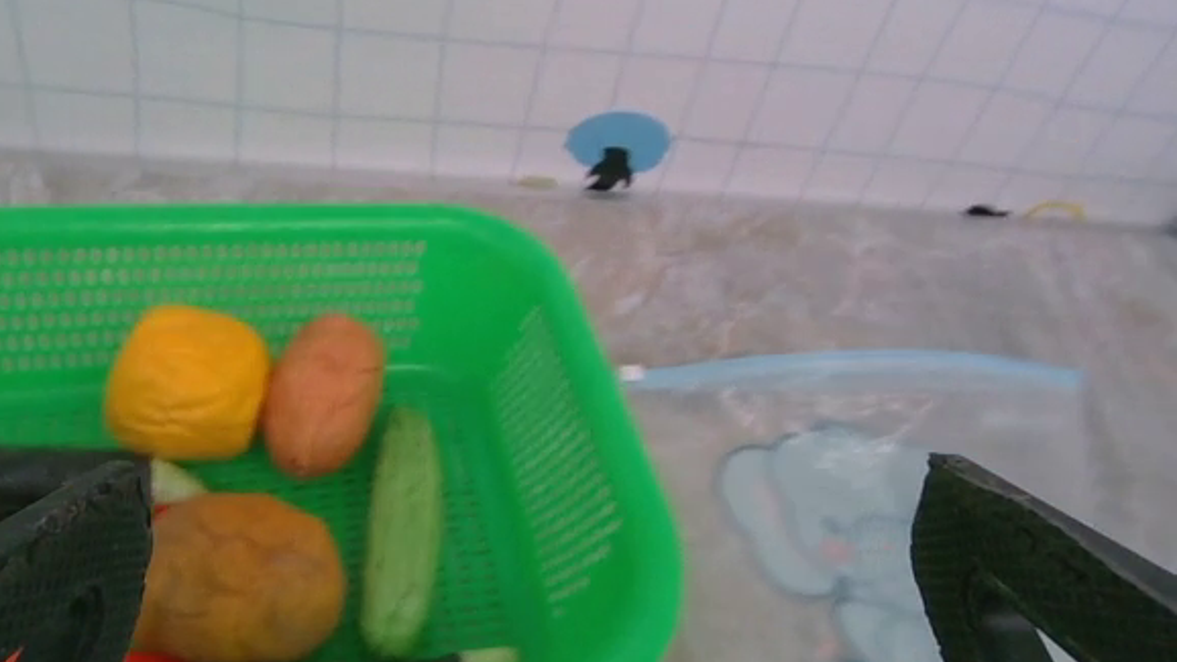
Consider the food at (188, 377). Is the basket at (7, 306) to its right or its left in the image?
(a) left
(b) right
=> a
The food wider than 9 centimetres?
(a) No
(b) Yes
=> a
